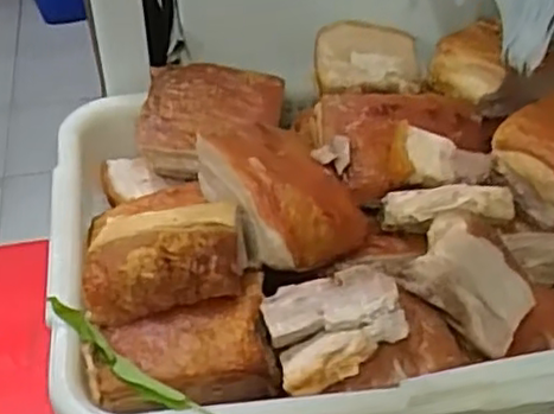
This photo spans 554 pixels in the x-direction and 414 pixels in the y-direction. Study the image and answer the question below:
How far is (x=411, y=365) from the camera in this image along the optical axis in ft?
1.481

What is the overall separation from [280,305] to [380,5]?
29.9 centimetres

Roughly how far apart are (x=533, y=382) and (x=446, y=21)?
30.1 centimetres

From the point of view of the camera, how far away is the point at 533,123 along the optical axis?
1.633 ft

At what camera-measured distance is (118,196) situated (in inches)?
22.48

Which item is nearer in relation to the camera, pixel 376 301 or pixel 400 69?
pixel 376 301

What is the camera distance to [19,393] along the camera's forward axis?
107.1 cm

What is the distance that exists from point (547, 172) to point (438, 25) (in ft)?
0.598

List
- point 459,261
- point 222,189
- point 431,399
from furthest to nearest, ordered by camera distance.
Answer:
point 222,189 → point 459,261 → point 431,399

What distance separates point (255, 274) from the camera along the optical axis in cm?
47.3

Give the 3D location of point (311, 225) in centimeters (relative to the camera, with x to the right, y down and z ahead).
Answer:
(2.1, 1.1, 47.4)

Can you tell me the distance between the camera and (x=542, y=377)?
0.432 metres

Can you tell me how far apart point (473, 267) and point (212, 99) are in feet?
0.762

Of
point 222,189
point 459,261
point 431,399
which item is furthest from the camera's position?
point 222,189

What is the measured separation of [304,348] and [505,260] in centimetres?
13.8

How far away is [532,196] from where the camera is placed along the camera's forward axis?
20.20 inches

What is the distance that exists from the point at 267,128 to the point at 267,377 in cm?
16.9

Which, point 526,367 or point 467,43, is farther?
point 467,43

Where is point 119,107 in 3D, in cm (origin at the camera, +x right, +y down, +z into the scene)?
(-12.0, -7.6, 60.6)

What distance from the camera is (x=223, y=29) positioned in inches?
27.93

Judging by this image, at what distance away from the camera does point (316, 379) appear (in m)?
0.431

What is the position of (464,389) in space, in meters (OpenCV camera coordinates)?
(0.099, 0.097, 0.422)

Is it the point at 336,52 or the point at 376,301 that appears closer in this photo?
the point at 376,301
